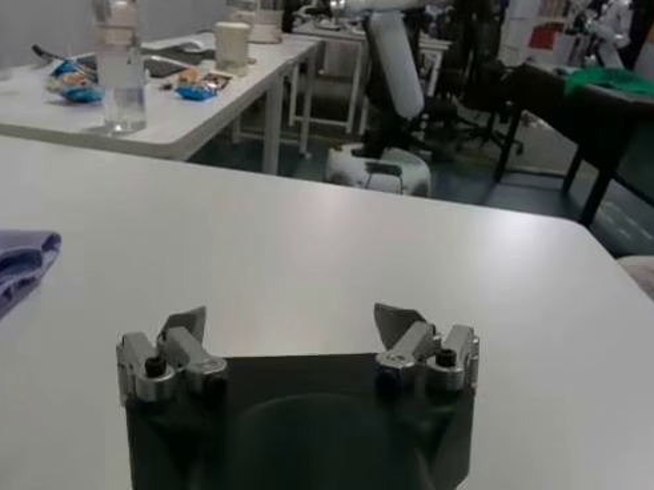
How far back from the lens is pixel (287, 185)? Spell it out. sixty centimetres
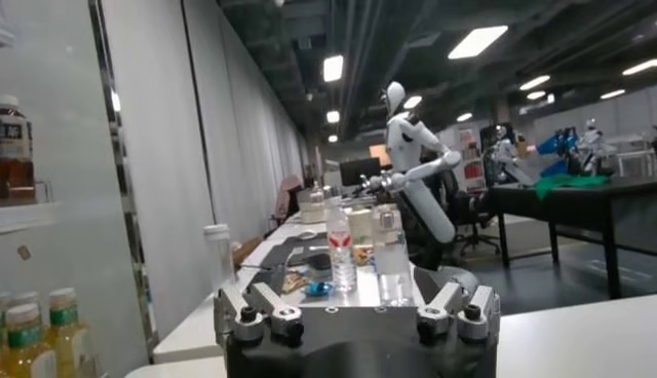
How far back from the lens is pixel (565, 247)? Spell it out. three hundred forty-one centimetres
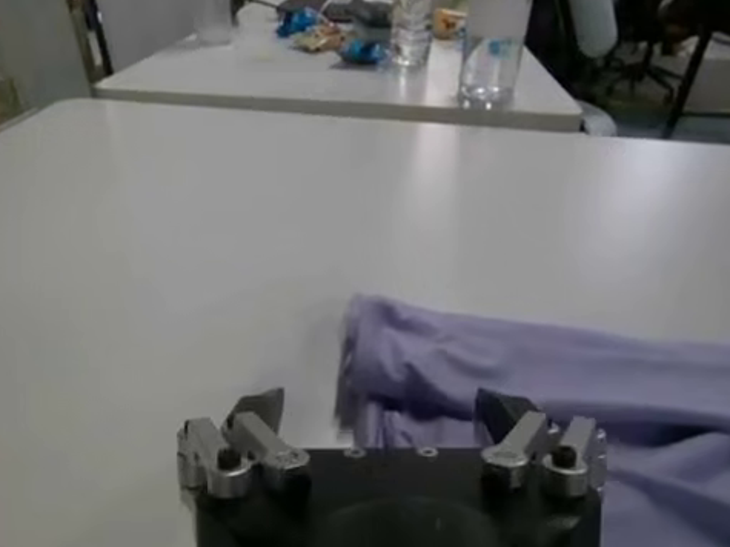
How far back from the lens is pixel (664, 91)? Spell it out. three hundred forty-six centimetres
